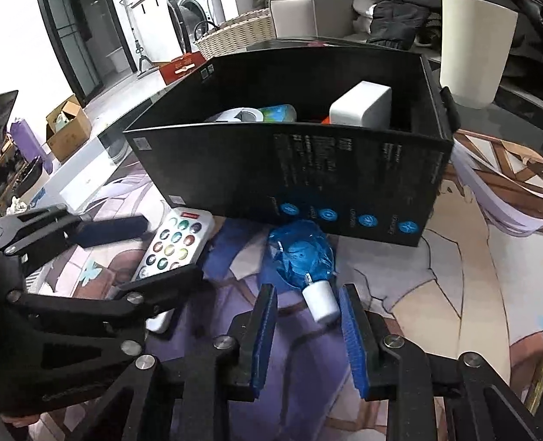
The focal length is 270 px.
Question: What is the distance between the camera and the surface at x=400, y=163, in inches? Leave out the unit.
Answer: 3.8

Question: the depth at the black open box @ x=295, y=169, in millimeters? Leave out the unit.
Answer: 123

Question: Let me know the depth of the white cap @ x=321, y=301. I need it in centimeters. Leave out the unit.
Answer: 11.7

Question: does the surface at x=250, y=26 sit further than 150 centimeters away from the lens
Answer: No.

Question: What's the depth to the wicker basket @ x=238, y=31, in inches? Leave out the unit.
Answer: 34.4

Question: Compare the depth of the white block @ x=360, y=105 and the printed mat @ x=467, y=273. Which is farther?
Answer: white block

